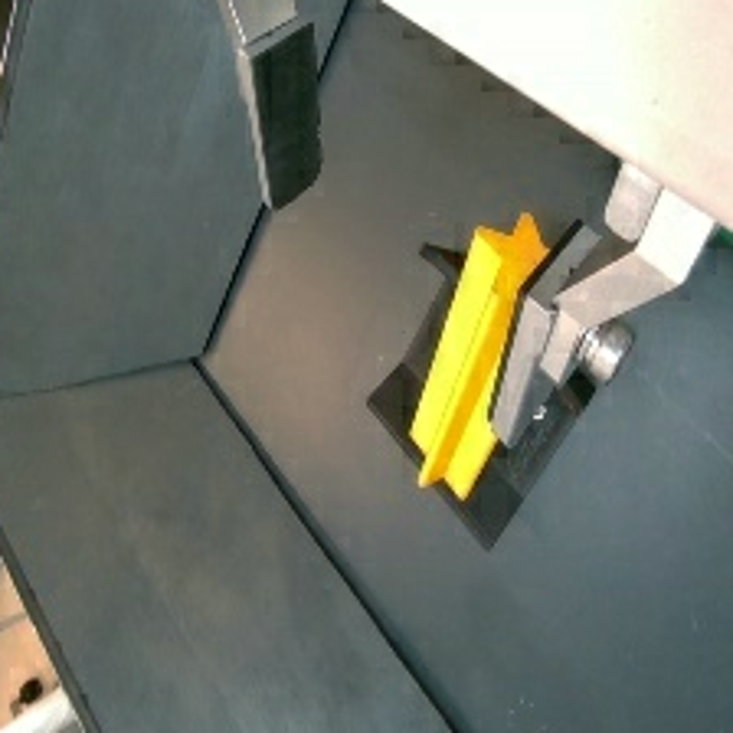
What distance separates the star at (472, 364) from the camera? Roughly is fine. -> The depth is 11 in.
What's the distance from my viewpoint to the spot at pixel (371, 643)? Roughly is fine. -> Depth: 17 in.
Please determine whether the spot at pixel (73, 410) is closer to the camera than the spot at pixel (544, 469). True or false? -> False.
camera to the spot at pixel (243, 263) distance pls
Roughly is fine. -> About 19 in.
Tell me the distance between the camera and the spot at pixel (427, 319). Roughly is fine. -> It's roughly 15 in from the lens.
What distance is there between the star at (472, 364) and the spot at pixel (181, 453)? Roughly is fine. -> Approximately 13 in.
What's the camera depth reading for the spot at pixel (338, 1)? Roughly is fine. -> 16 in from the camera.
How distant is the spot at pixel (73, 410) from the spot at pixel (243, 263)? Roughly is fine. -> I get 8 in.
